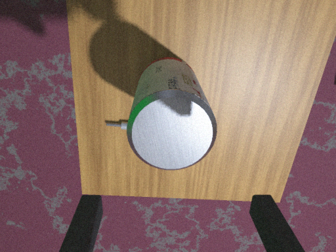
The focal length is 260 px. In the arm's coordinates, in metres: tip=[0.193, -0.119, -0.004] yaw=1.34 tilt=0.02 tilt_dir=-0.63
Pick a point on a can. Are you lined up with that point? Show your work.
Can: at (171, 117)
Going straight down, the gripper lands at: (171, 134)
Error right in the picture ≈ -0.001 m
Error up in the picture ≈ 0.014 m
Picture right, in the arm's axes = (cos(yaw), sin(yaw)) = (cos(1.34), sin(1.34)) = (0.229, 0.973)
Picture up, in the arm's axes = (-sin(yaw), cos(yaw)) = (-0.973, 0.229)
Move = error right × picture right + error up × picture up = -0.001 × (0.229, 0.973) + 0.014 × (-0.973, 0.229) = (-0.014, 0.002) m
Target = tip + move = (0.193, -0.119) + (-0.014, 0.002) = (0.179, -0.117) m
Distance to move = √((-0.014)² + 0.002²) = 0.014 m
Lined up (within 0.02 m)? 0.014 < 0.02, so yes
